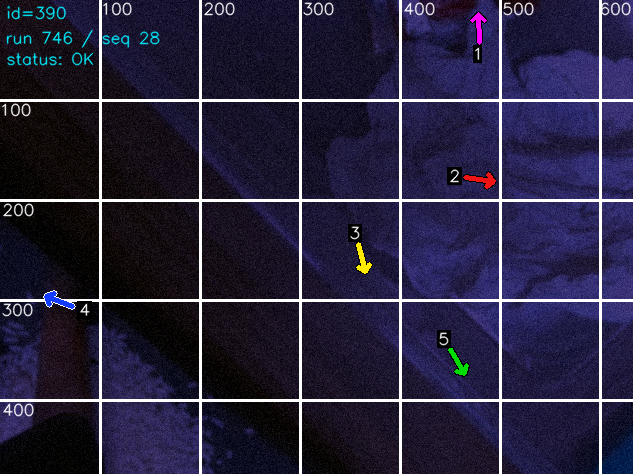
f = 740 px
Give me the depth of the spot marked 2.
11.1 inches.
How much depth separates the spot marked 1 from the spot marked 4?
2.1 inches.
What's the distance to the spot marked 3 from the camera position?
11.9 inches.
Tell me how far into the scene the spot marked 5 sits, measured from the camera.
12.7 inches.
